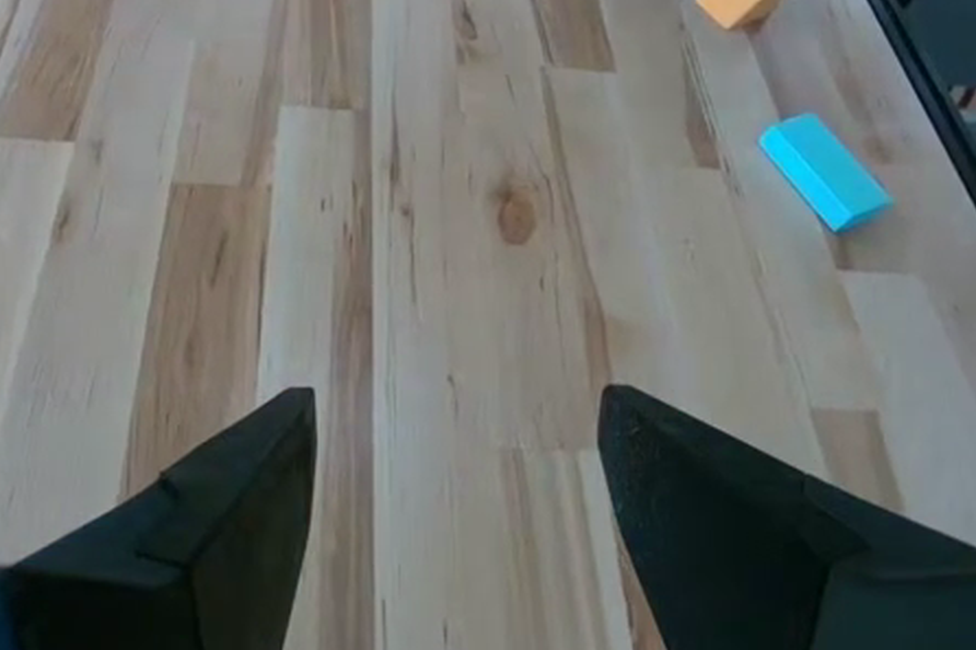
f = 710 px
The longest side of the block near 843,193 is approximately 63 millimeters.
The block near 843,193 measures 33 millimeters across.
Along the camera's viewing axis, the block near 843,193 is 340 millimeters out.
